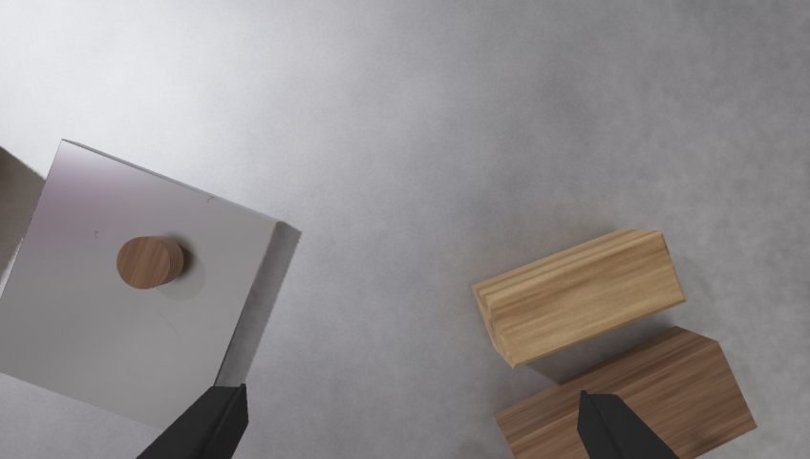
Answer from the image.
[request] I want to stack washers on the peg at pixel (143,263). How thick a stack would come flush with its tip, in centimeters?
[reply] 1.1
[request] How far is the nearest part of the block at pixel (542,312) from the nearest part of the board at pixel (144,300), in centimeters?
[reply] 6.7
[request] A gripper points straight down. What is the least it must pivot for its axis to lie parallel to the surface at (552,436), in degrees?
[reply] 90
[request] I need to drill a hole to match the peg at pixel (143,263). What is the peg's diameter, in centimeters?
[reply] 1.6
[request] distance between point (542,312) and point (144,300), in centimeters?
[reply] 12.4
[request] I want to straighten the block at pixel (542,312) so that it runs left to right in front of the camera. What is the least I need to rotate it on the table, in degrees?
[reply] 21
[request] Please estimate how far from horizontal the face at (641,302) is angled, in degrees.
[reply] 0
